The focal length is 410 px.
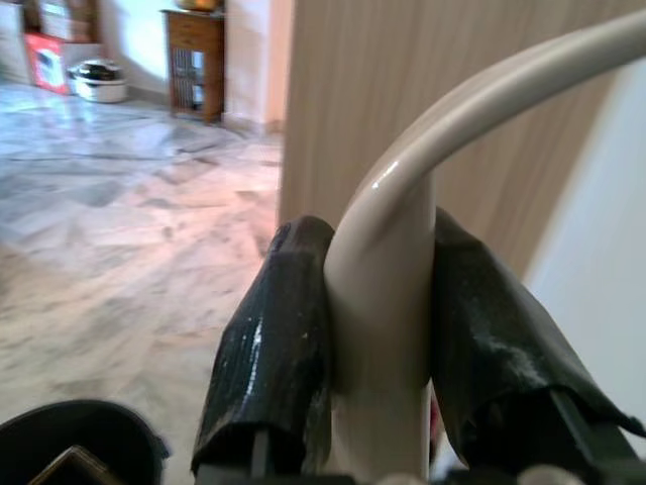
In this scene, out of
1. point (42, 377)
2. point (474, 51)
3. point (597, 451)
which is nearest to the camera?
point (597, 451)

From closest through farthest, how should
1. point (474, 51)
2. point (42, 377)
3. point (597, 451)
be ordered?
point (597, 451) < point (474, 51) < point (42, 377)

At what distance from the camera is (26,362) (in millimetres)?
921

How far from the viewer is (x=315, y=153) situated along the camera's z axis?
671 mm

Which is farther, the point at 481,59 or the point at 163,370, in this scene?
the point at 163,370

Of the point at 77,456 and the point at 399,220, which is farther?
the point at 77,456

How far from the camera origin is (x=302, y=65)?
2.024ft

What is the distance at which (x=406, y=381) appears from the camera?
0.075 metres

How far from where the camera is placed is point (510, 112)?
0.060 m

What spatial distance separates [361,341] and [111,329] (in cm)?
112.8

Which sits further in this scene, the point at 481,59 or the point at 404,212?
the point at 481,59

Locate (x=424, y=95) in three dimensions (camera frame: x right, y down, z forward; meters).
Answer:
(0.140, -0.196, 0.565)

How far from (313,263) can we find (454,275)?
0.076 ft

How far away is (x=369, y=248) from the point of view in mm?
64

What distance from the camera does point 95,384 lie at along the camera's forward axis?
892mm

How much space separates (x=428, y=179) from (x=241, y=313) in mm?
35

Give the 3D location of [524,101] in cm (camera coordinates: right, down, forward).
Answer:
(3.1, -2.1, 6.2)

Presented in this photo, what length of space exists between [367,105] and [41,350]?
3.047ft

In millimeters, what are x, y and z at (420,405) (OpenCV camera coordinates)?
(19, 33, 79)

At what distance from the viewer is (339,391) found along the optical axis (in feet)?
0.250

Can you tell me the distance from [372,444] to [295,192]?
0.651 metres

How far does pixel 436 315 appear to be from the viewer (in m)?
0.069
